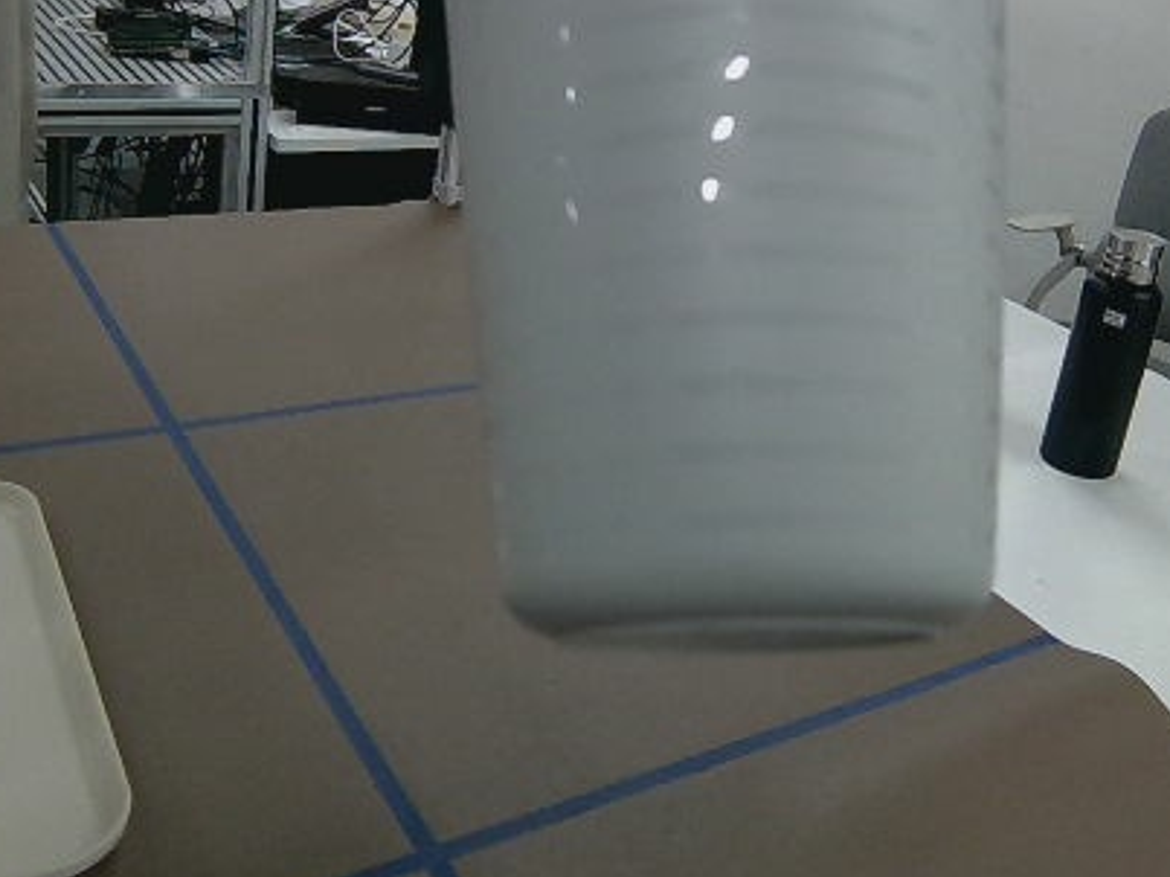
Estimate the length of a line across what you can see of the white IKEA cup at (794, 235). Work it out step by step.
Actual size ≈ 6.3 cm
Edges: (471, 235), (994, 235)
Size in the image = 994 - 471 = 523 px
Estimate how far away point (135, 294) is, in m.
1.063
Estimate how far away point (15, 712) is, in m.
0.605
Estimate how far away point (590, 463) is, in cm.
14.7
